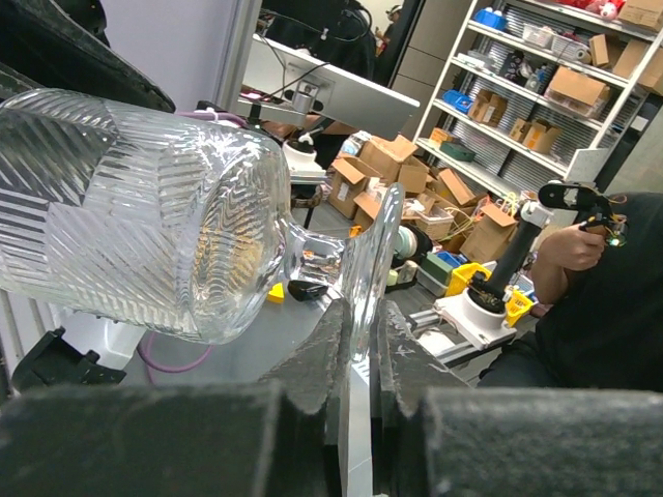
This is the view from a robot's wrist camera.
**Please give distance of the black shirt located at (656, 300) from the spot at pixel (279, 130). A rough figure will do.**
0.97 m.

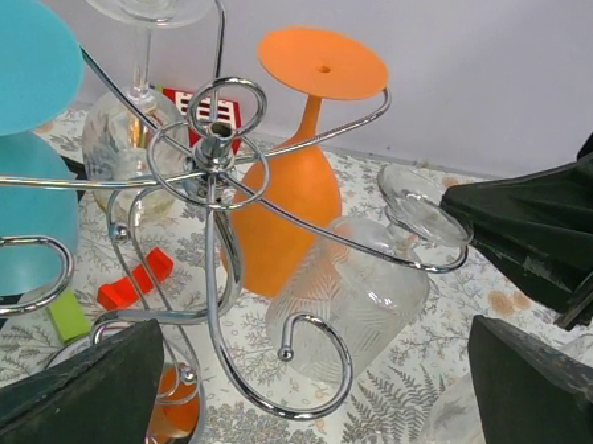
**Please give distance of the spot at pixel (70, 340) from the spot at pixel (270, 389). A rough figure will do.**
0.19 m.

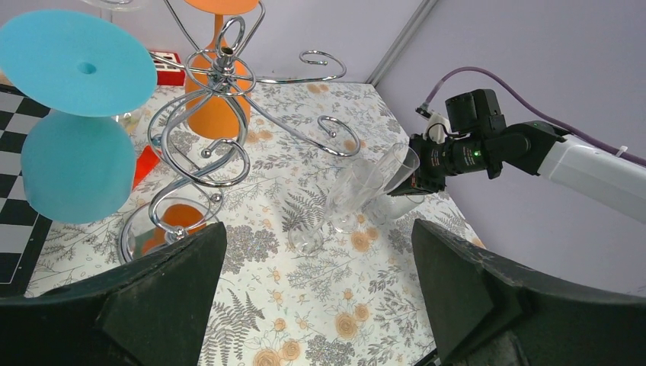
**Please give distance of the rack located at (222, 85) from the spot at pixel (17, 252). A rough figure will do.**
0.33 m.

